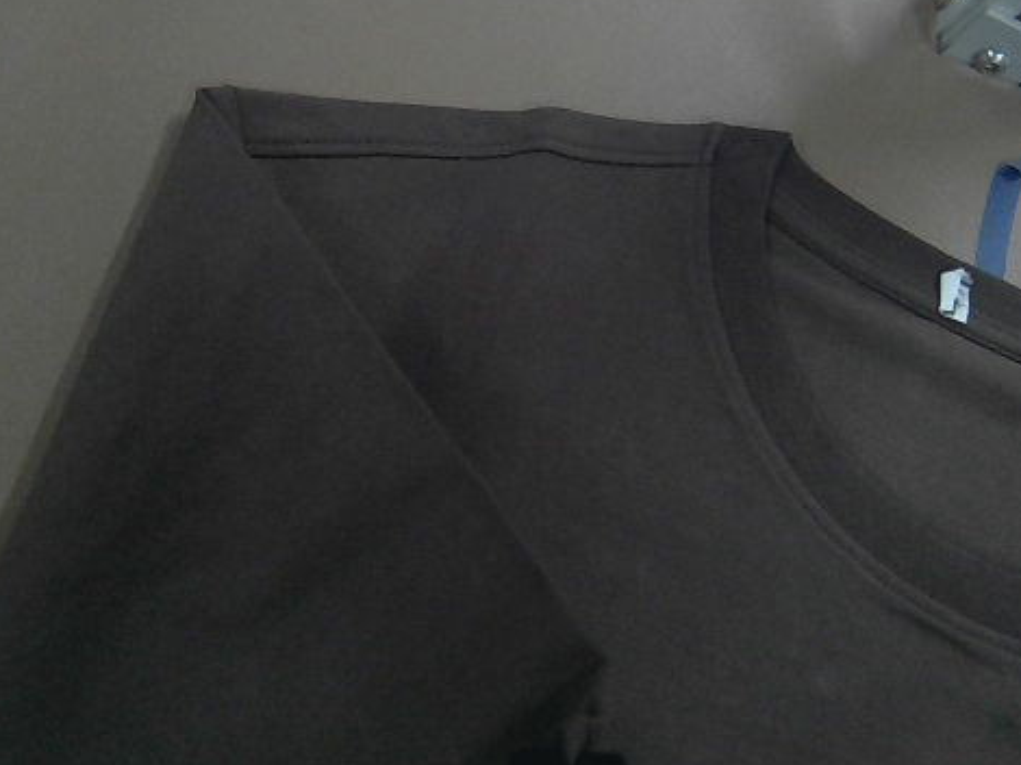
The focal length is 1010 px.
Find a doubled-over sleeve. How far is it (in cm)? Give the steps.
Pixel: (259, 579)
Edges: (51, 442), (583, 694)
Size in the image = √((583 − 51)² + (694 − 442)²) = 589 px
Physical size ≈ 12.5 cm
Depth = focal length × physical size ÷ size in the image = 1010 × 12.5 ÷ 589 = 21.4 cm
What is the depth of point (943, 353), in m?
0.281
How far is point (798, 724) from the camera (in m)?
0.232
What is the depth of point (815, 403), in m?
0.266
